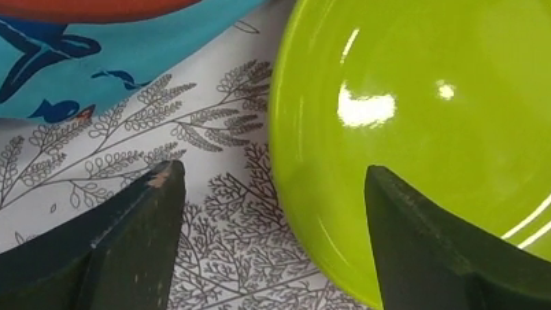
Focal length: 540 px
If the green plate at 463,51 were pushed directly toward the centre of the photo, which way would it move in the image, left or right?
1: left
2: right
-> 1
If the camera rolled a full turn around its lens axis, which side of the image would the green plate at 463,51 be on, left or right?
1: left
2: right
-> 2
